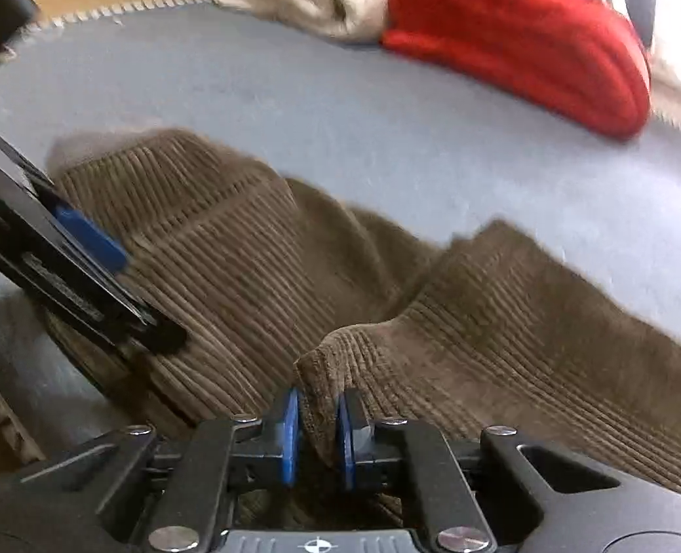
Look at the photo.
Query: Give me the range from the camera to point (x=592, y=272).
Result: 0.416 meters
Query: Give me the range from the camera to point (x=470, y=113).
Result: 0.717 meters
Query: Give me the range from the camera to point (x=380, y=94).
Result: 0.703 meters
Query: Give me the range from the camera to point (x=117, y=458).
Result: 0.077 meters
Query: Give me the range from the camera to point (x=147, y=23).
Result: 0.946 meters
Query: Give me the range from the camera to point (x=525, y=144).
Result: 0.654 meters
Query: Please give distance of point (x=117, y=458) from point (x=147, y=23).
Result: 1.129 meters
